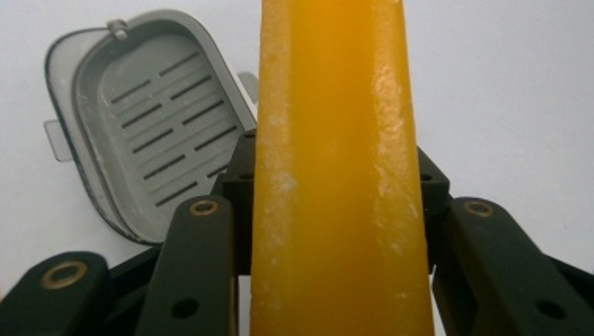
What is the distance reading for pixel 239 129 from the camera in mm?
179

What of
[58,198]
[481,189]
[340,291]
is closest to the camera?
[340,291]

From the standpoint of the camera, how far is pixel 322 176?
0.073m

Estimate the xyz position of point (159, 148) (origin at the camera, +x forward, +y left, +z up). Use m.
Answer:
(0.184, 0.074, 0.011)

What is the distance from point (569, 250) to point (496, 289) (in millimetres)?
230

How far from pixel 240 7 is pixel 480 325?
0.248 metres

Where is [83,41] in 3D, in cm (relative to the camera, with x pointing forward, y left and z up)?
(17.6, 11.1, 6.6)

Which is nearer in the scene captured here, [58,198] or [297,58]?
[297,58]

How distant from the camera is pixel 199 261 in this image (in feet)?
0.206

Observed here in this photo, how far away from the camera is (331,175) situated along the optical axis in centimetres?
7.3

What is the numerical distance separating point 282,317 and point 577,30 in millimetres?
342

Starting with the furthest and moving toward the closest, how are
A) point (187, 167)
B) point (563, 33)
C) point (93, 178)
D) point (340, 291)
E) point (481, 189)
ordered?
point (563, 33) > point (481, 189) > point (187, 167) > point (93, 178) > point (340, 291)

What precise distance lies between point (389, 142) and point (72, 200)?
19.9cm

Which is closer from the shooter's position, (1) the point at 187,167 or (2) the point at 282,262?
(2) the point at 282,262

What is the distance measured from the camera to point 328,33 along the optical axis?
0.262 feet

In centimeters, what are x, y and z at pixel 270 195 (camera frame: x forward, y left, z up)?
(7.4, 0.6, -0.6)

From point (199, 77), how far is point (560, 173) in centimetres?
25.4

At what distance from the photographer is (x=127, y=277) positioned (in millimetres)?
71

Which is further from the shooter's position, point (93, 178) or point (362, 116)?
point (93, 178)

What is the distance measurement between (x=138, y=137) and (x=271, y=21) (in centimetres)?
13.2

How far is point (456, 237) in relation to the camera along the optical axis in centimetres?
7.3

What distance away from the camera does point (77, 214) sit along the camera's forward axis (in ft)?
0.654

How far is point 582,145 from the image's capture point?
0.248 meters
